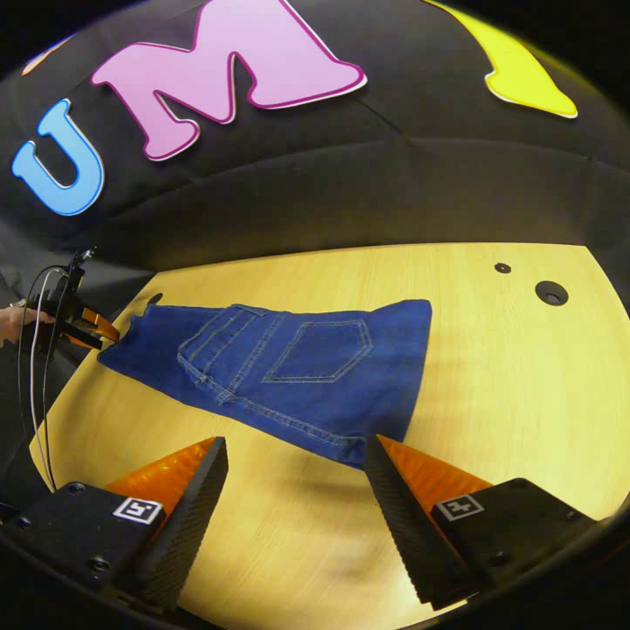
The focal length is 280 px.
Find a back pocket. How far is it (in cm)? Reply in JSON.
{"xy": [331, 344], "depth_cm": 34.7}
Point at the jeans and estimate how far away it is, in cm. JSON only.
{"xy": [311, 374], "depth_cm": 32.4}
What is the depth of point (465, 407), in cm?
23.5
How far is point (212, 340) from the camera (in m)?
0.40
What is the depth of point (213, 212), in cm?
50.9
